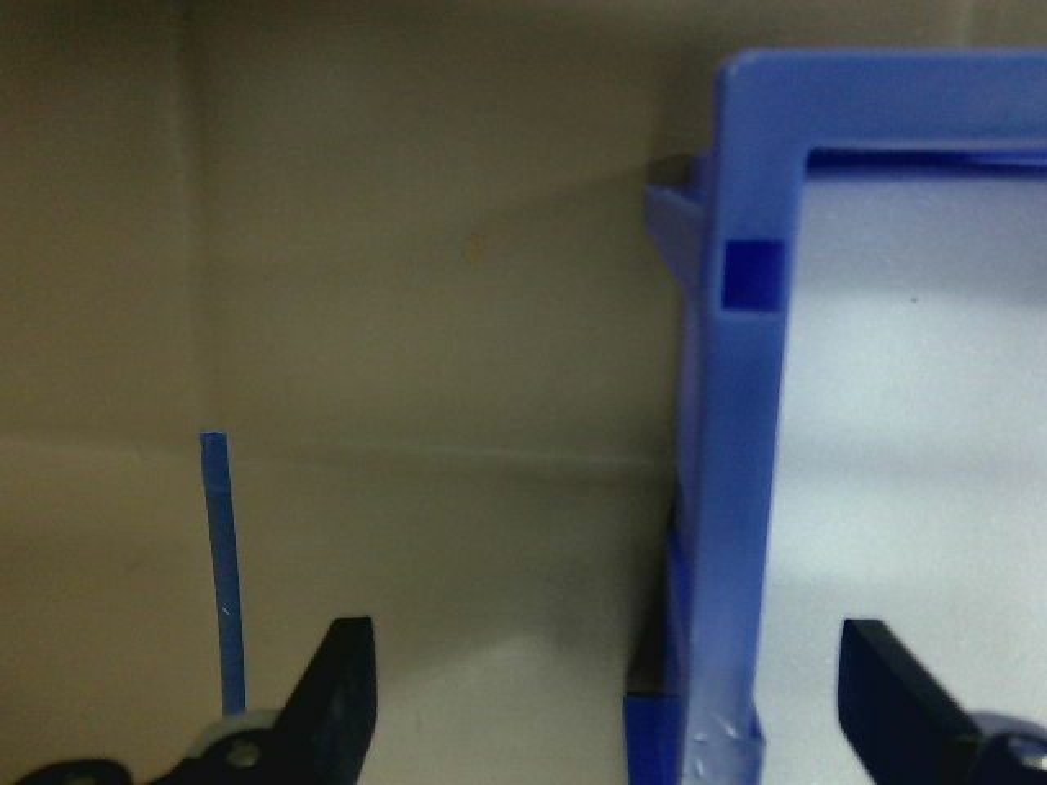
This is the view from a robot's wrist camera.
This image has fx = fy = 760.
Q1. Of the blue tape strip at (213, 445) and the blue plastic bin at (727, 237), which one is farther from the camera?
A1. The blue tape strip.

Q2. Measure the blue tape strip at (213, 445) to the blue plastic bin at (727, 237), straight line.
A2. About 21.8 cm.

